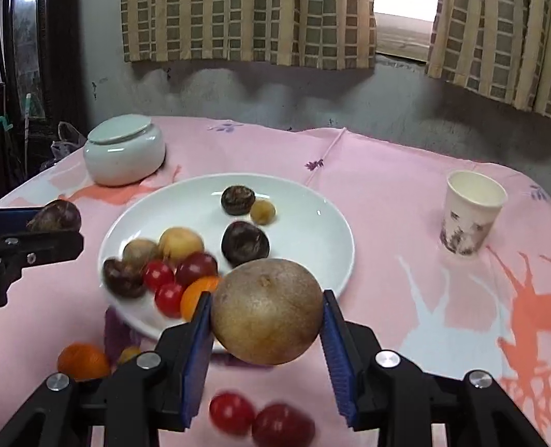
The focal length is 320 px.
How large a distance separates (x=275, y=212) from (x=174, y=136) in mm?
313

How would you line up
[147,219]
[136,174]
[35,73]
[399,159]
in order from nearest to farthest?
1. [147,219]
2. [136,174]
3. [399,159]
4. [35,73]

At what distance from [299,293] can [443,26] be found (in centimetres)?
83.6

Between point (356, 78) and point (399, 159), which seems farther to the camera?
point (356, 78)

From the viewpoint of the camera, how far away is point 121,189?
1.464ft

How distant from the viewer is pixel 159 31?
0.886 m

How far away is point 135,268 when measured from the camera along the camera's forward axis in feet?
0.892

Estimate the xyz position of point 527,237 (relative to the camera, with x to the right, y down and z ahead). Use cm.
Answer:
(34.2, 2.0, 33.3)

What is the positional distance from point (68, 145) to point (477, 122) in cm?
146.0

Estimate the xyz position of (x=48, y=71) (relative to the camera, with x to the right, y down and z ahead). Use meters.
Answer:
(-0.990, -0.662, 1.012)

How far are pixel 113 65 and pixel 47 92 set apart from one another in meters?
0.333

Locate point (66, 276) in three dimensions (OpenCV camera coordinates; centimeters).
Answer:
(-23.3, 6.0, 29.6)

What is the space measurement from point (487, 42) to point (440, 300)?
0.701m

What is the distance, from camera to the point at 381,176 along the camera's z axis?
45.0cm

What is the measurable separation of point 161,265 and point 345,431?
20.8 centimetres

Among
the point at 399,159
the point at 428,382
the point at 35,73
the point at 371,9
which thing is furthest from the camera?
the point at 35,73

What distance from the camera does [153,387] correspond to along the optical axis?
0.221 feet

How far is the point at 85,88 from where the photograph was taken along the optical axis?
127.8 cm

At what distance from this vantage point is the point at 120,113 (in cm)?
128.0

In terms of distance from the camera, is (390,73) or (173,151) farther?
(390,73)

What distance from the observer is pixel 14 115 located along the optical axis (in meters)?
1.218

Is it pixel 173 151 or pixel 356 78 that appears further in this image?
pixel 356 78

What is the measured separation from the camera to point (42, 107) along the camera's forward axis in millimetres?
1134
